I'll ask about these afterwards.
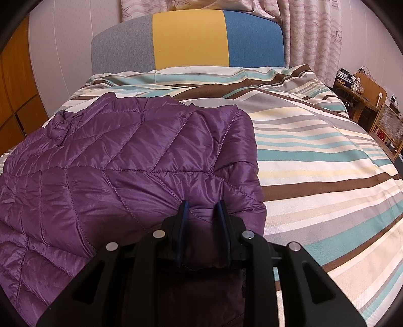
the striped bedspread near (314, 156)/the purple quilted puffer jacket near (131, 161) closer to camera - the purple quilted puffer jacket
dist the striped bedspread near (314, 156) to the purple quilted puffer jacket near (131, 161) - 22.0 cm
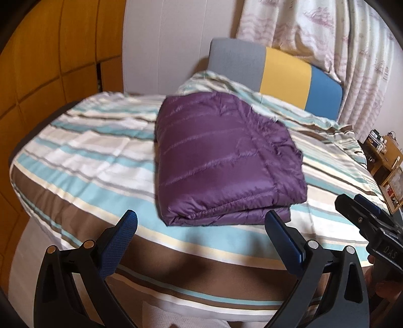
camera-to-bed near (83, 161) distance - 28.1 cm
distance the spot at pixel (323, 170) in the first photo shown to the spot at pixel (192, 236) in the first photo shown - 17.5 cm
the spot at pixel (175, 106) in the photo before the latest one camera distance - 20.1 cm
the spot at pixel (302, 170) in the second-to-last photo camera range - 15.4 cm
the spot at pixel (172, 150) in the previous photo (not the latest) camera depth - 13.8 cm
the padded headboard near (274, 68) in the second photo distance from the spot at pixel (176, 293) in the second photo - 119.3 cm
